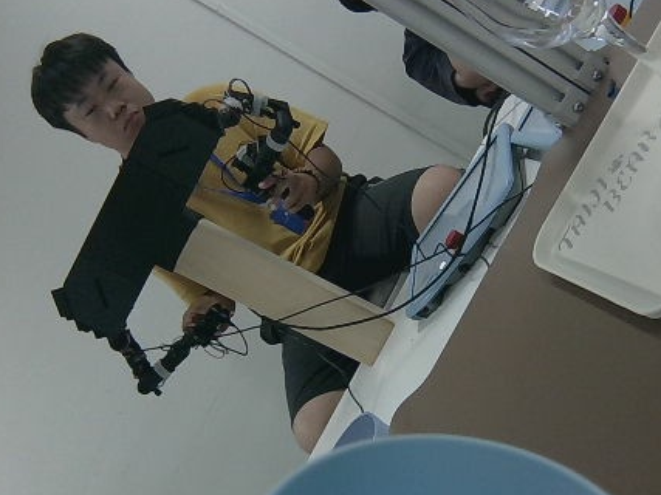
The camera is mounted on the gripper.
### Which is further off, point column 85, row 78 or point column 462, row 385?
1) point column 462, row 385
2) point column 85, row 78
2

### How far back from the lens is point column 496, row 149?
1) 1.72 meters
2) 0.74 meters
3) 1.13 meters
3

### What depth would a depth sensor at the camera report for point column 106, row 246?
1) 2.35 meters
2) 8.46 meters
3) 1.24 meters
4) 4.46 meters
3

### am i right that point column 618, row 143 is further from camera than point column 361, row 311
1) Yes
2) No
2

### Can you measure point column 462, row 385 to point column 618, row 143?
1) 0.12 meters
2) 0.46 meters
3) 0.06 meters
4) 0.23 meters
4

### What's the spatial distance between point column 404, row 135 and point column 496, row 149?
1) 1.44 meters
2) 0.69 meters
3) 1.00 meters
1

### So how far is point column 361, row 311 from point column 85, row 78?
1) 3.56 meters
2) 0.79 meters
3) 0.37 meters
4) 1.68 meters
2

